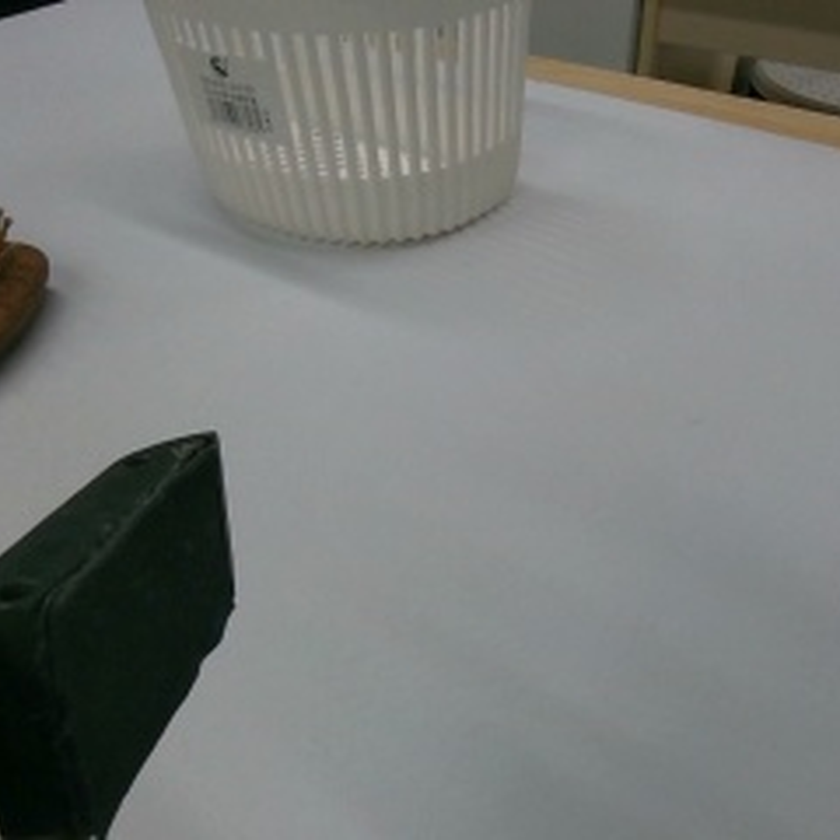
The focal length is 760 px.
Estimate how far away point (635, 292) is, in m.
0.283
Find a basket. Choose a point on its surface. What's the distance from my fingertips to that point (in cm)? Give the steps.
Where the fingertips would meet: at (541, 463), depth ≈ 11.2 cm
Basket: at (351, 96), depth ≈ 26.4 cm
Forward = object depth - fingertip depth = 26.4 - 11.2 = 15.2 cm
Right of the fingertips ≈ -5.4 cm
Down from the fingertips ≈ -11.9 cm
Distance = sqrt(forward^2 + right^2 + down^2) = sqrt(15.2^2 + (-5.4)^2 + (-11.9)^2) = 20.0 cm
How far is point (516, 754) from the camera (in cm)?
15.9
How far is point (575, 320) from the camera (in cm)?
27.2
